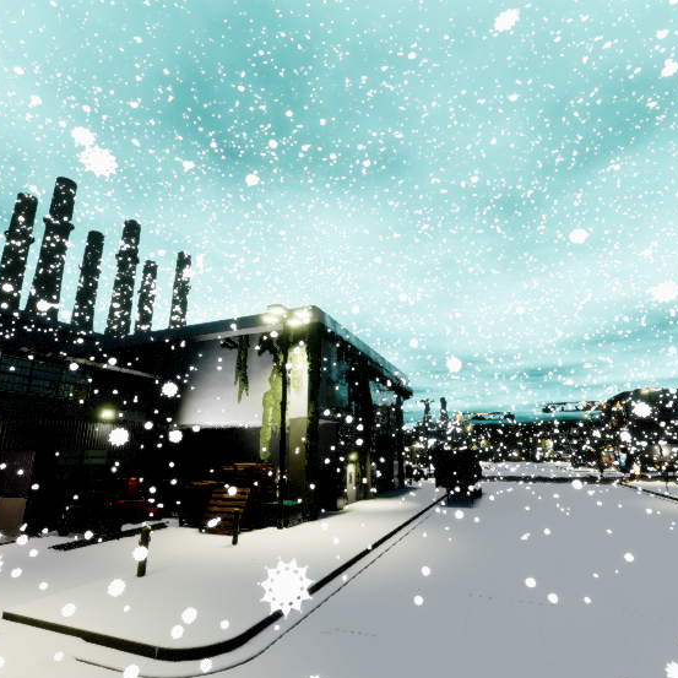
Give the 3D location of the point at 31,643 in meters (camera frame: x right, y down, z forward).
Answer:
(-5.57, 5.53, 6.91)

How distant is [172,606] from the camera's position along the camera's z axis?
8.18m

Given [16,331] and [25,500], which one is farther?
[16,331]

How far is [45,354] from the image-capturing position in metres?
17.5

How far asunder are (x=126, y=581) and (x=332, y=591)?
527 centimetres

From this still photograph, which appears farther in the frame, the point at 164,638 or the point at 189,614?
the point at 164,638

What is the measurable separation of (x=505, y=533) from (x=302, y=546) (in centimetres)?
913

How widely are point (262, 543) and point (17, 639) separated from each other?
7808 mm

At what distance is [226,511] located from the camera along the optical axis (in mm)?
16911

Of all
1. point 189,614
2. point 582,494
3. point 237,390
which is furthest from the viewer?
point 582,494

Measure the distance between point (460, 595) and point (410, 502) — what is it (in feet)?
55.7

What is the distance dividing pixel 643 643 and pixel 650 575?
5.18 meters

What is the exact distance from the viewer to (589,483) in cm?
4291

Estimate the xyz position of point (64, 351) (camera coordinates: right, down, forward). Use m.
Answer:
(-19.25, 0.96, 27.49)

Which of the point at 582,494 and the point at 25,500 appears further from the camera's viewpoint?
the point at 582,494

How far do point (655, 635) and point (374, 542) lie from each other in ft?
27.4

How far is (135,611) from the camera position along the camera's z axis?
26.0 feet

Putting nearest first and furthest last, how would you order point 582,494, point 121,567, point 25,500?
1. point 121,567
2. point 25,500
3. point 582,494

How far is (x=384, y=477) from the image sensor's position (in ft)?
108

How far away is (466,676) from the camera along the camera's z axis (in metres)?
5.96

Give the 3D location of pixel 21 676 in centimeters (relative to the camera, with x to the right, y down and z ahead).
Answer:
(-496, 529, 595)

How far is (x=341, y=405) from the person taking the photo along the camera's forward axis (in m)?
25.6

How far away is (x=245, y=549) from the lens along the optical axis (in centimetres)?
1305
